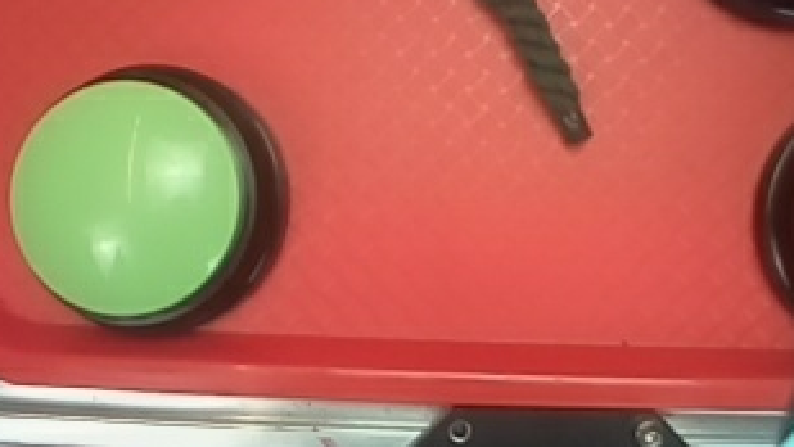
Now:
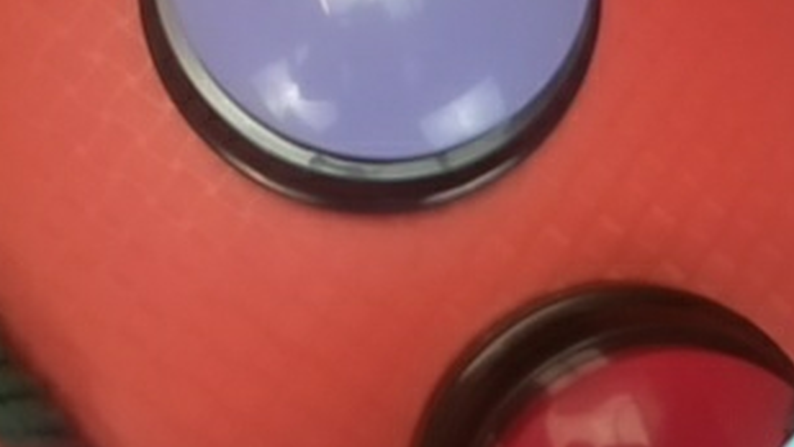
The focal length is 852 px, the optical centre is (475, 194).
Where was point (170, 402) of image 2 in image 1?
[631, 108]
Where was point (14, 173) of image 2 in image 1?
out of view
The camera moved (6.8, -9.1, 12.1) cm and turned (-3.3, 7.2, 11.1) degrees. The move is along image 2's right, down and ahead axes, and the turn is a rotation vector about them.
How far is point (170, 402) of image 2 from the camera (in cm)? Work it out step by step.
Same point in image 1: (631, 108)
Lens distortion: small
With the camera's turn undone = (631, 108) rotated by (3.3, -7.2, -11.1) degrees = (500, 42)
Shift in y = 42 - 402 = -360 px
Pixels from centre = 42 - 194 = -152 px
Depth = (focal length × move down - pixels from centre × move ahead) / shift = (852 × (-9.1) - (-152) × 12.1) / (-360) = (-7753.2 - (-1839.2)) / (-360) = -5914 / (-360) = 16.4 cm
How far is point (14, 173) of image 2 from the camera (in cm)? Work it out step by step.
Same point in image 1: out of view, so can't triangulate
Estimated depth ≈ 15.9 cm
